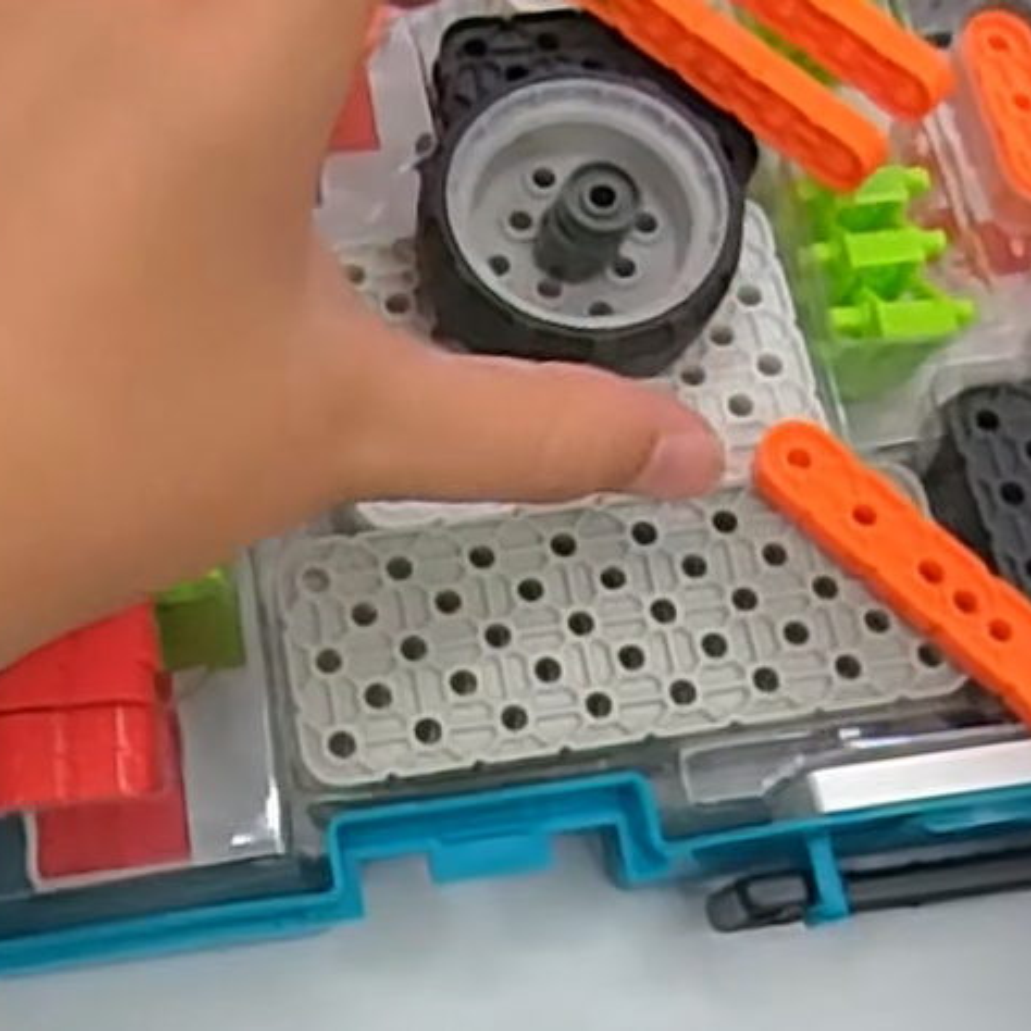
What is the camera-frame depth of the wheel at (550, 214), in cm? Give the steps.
Edges: (418, 226), (745, 224)
Real size across the line of sight ≈ 5.1 cm
Size in the image = √((745 - 418)² + (226 - 224)²) = 327 px
Focal length ≈ 1620 px
Distance from the camera = focal length × real size / size in the image = 1620 × 5.1 / 327 = 25.3 cm
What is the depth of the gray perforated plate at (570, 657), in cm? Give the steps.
Edges: (295, 757), (941, 657)
Real size across the line of sight ≈ 9.7 cm
Size in the image = √((941 - 295)² + (757 - 657)²) = 654 px
Distance from the camera = focal length × real size / size in the image = 1620 × 9.7 / 654 = 24.0 cm
